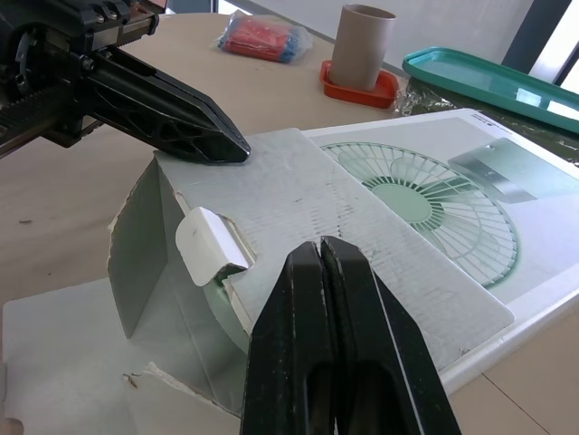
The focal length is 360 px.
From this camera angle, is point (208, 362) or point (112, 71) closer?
point (112, 71)

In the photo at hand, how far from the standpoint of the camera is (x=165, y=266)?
0.721ft

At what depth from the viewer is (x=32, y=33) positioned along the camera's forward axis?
135mm

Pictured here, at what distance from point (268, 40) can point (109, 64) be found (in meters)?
0.454

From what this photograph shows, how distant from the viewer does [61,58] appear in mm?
141

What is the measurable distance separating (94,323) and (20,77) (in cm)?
12.5

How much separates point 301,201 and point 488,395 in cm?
15.2

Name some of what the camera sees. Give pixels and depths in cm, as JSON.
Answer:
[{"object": "fan", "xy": [219, 300], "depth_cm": 12.4}]

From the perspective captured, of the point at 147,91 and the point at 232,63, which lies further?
the point at 232,63

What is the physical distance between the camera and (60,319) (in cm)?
19.2

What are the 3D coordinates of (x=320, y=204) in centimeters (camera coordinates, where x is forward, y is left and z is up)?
(16.3, -1.5, 0.7)

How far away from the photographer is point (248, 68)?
0.513 metres

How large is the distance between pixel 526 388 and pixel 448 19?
0.643 meters

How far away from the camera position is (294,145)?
0.200m

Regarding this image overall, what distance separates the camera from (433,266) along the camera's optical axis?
0.456 feet

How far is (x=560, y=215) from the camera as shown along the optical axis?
188 mm

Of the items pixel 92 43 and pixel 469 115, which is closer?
pixel 92 43

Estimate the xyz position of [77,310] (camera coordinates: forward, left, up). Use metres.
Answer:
(0.198, 0.118, -0.051)
